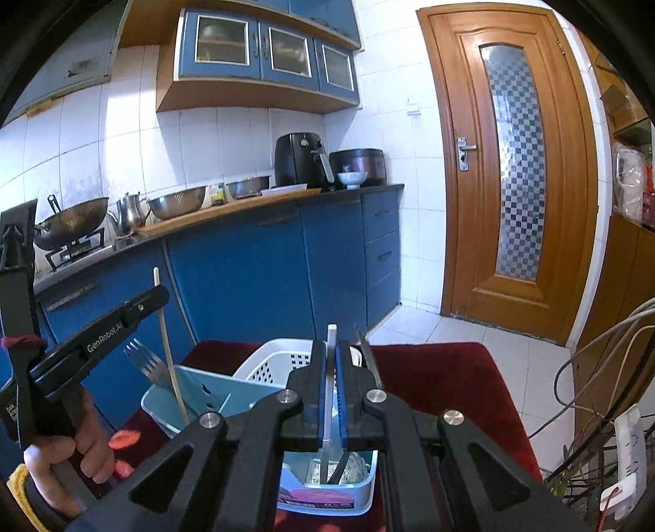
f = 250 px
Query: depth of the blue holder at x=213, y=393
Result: About 8 inches
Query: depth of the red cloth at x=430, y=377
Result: About 13 inches
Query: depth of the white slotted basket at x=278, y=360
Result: About 13 inches
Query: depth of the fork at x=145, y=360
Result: About 7 inches
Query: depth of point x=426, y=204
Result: About 51 inches
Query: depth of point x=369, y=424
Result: About 3 inches
